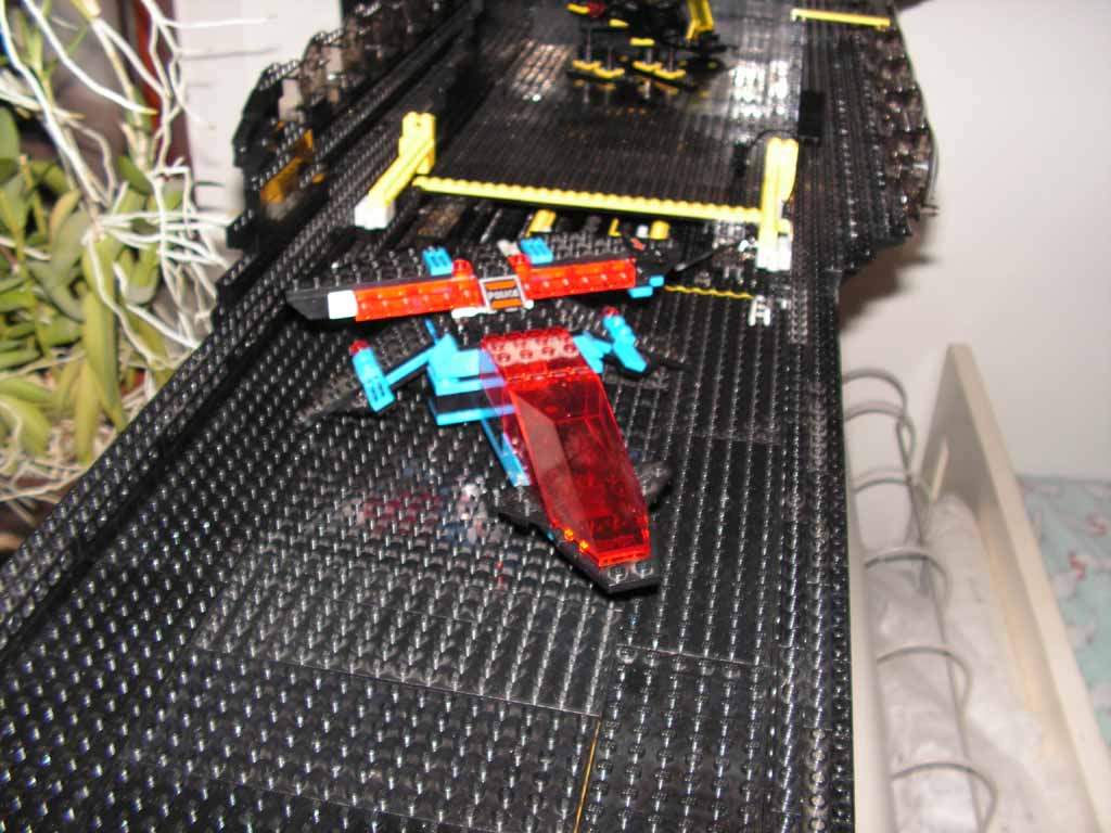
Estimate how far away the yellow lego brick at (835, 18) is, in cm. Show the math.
Edge pixels: (790, 12), (892, 24)
True size ≈ 8.6 cm
Size in pixels = √((892 − 790)² + (24 − 12)²) = 103 px
Focal length ≈ 1150 px
Depth = focal length × true size / size in pixels = 1150 × 8.6 / 103 = 96.0 cm
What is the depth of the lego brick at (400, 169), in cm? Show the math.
Edge pixels: (432, 113), (368, 230)
True size ≈ 7.4 cm
Size in pixels = √((432 − 368)² + (230 − 113)²) = 133 px
Depth = focal length × true size / size in pixels = 1150 × 7.4 / 133 = 64.0 cm
